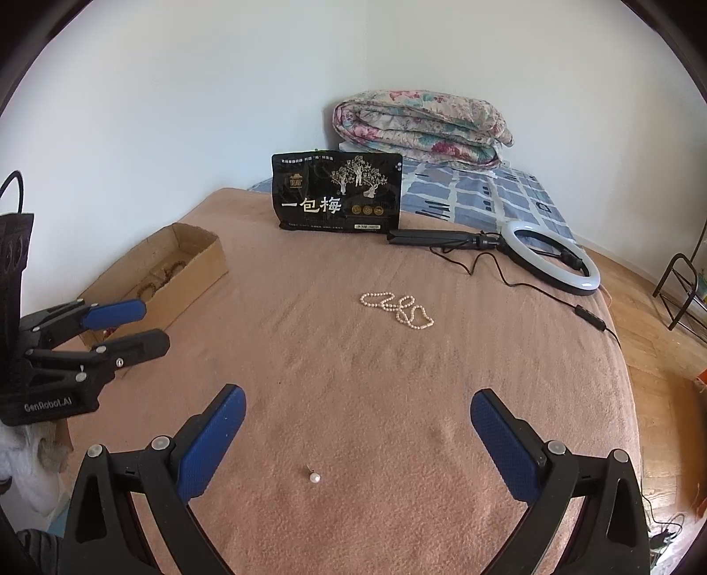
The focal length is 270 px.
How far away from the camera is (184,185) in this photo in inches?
21.49

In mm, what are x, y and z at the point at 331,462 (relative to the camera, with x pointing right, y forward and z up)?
(-21, 210, -136)

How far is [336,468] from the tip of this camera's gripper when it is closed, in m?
0.130

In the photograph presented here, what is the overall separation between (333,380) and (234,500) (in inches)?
6.19

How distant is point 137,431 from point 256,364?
0.171 m

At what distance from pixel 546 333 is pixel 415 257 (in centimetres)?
24.3

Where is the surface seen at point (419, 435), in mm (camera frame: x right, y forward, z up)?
(59, 228, -119)

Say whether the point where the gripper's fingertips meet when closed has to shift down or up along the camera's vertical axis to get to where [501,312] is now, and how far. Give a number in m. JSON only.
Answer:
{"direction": "up", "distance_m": 0.029}

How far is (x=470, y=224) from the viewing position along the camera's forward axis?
1.870 ft

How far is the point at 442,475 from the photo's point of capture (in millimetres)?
198

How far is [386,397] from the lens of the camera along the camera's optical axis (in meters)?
0.256

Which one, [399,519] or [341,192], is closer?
[399,519]

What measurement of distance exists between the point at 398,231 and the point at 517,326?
24.7 cm

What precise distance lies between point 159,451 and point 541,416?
0.323 metres

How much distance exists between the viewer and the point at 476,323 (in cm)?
33.2

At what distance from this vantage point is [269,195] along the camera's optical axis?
622 mm

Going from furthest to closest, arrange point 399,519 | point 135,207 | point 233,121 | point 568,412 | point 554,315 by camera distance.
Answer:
point 233,121 > point 135,207 > point 554,315 > point 568,412 > point 399,519

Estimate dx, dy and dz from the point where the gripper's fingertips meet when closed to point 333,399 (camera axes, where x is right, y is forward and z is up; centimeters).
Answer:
(-2.2, 12.7, -5.4)

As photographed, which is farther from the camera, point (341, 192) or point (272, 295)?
point (341, 192)

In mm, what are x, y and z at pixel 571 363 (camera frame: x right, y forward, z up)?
(291, 275, -75)

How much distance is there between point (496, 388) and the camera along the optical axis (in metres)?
0.259

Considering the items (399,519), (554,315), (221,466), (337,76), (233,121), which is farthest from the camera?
(337,76)

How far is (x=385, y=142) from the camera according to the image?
98.3cm

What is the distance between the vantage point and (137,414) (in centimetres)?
22.0

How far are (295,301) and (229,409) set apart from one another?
10.62 inches

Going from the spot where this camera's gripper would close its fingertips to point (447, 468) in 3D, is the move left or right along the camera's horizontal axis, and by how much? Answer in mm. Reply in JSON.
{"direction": "right", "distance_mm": 81}

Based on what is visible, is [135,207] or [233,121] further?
[233,121]
